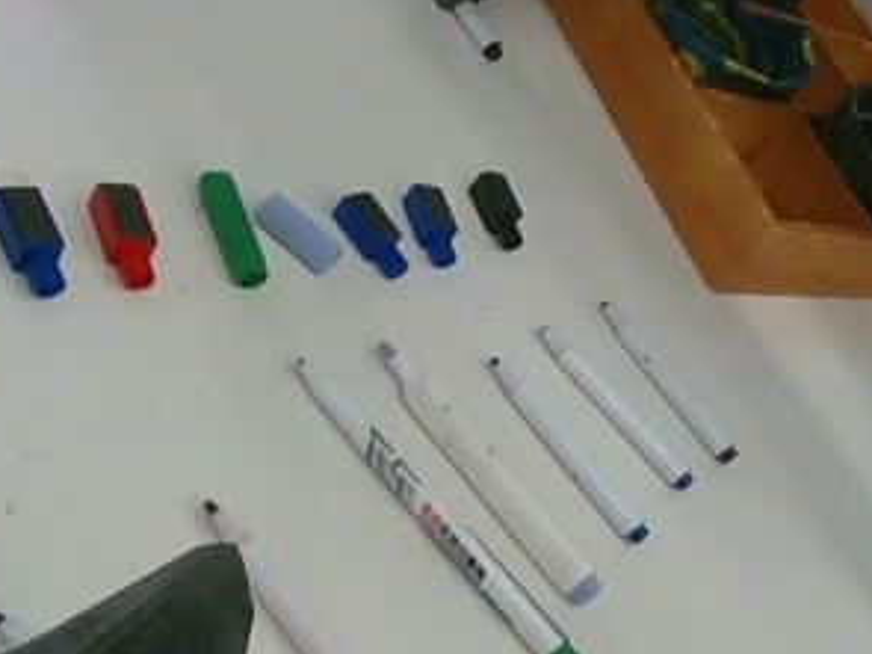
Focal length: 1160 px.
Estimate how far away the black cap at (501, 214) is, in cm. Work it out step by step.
Physical size ≈ 3.4 cm
Endpoints: (482, 176), (518, 248)
Size in pixels = √((518 − 482)² + (248 − 176)²) = 80 px
Distance from the camera = focal length × physical size / size in pixels = 1160 × 3.4 / 80 = 49.3 cm
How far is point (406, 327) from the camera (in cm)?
41.4
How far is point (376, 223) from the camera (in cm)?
41.8
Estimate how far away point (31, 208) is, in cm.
33.0
